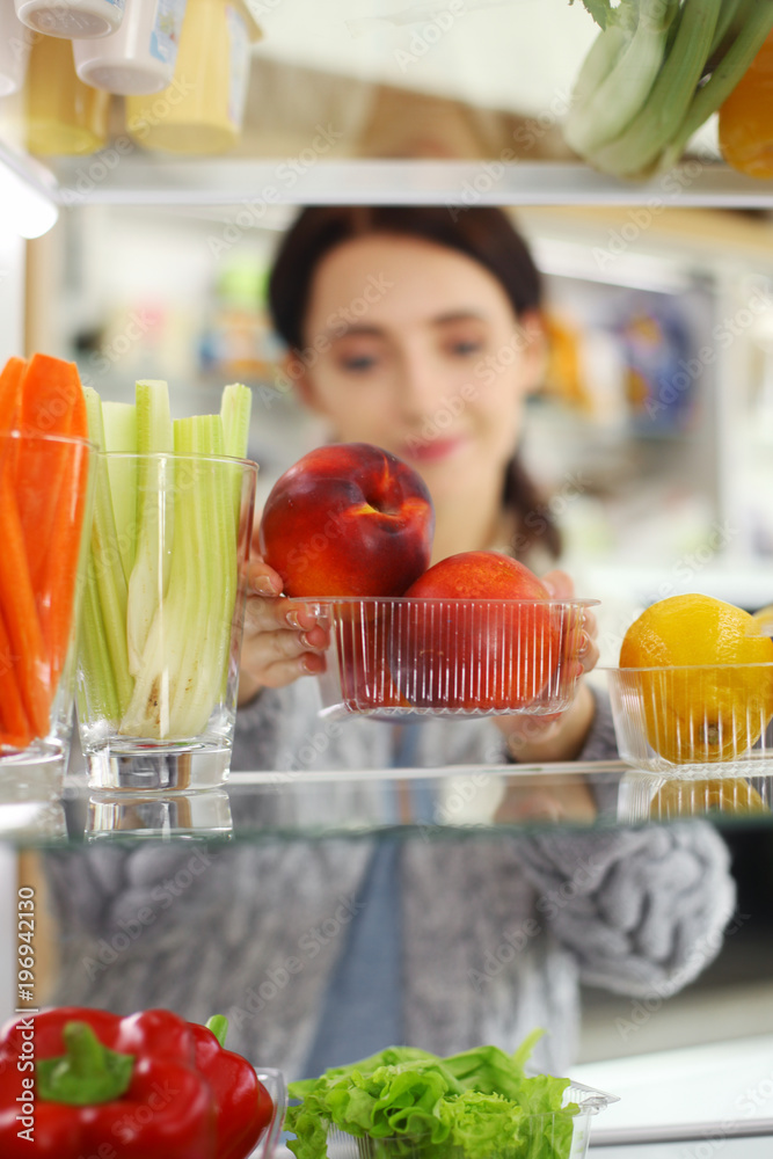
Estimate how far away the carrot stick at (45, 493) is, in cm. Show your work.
Edge pixels: (45, 354), (52, 557)
Physical size ≈ 7.4 cm
Apparent size = √((52 − 45)² + (557 − 354)²) = 203 px
Focal length ≈ 1000 px
Depth = focal length × physical size ÷ apparent size = 1000 × 7.4 ÷ 203 = 36.5 cm
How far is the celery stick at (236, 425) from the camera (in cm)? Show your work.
Edge pixels: (238, 383), (230, 456)
Physical size ≈ 3.5 cm
Apparent size = √((238 − 230)² + (456 − 383)²) = 73 px
Depth = focal length × physical size ÷ apparent size = 1000 × 3.5 ÷ 73 = 47.9 cm
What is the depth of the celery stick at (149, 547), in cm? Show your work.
Edge pixels: (149, 380), (138, 674)
Physical size ≈ 12.2 cm
Apparent size = √((149 − 138)² + (674 − 380)²) = 294 px
Depth = focal length × physical size ÷ apparent size = 1000 × 12.2 ÷ 294 = 41.5 cm
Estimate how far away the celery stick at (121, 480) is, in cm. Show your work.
Edge pixels: (121, 403), (126, 579)
Physical size ≈ 7.2 cm
Apparent size = √((126 − 121)² + (579 − 403)²) = 176 px
Depth = focal length × physical size ÷ apparent size = 1000 × 7.2 ÷ 176 = 40.9 cm
